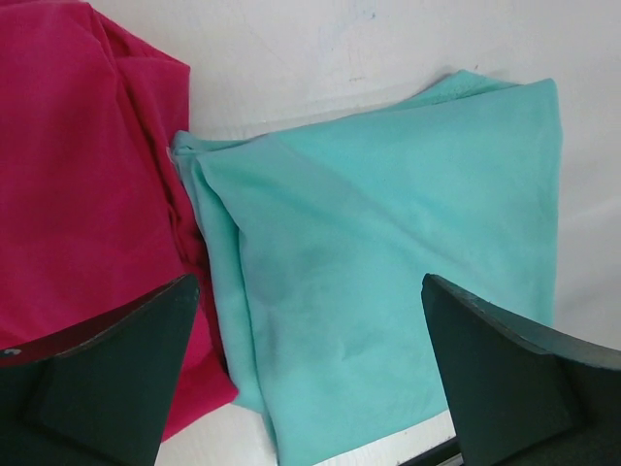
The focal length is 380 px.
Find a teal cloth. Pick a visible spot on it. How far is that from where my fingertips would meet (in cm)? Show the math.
Where the fingertips would meet: pixel (308, 283), depth ≈ 14.9 cm
Teal cloth: pixel (326, 218), depth ≈ 20.3 cm
Forward = object depth − fingertip depth = 20.3 − 14.9 = 5.4 cm
Right of the fingertips ≈ 0.9 cm
Down from the fingertips ≈ -2.8 cm
Distance = √(forward² + right² + down²) = √(5.4² + 0.9² + (-2.8)²) = 6.1 cm
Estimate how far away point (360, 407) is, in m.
0.230
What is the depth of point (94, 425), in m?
0.080
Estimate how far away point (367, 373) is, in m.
0.226
